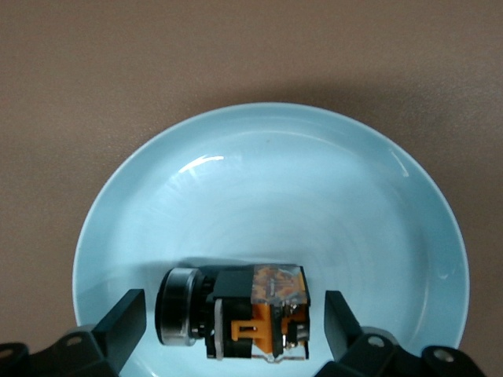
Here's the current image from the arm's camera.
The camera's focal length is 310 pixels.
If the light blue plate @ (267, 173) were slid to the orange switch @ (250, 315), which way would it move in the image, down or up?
down

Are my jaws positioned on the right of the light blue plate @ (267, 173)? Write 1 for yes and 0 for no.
0

